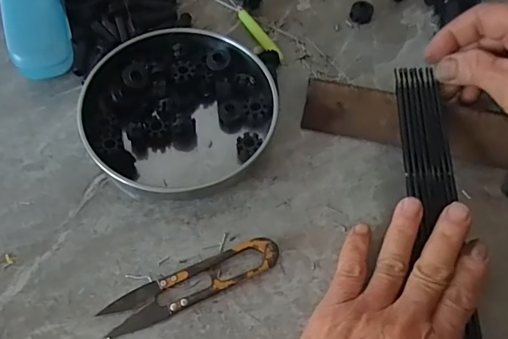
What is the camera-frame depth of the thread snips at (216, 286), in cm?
28.6
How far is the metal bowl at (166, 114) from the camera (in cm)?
33.6
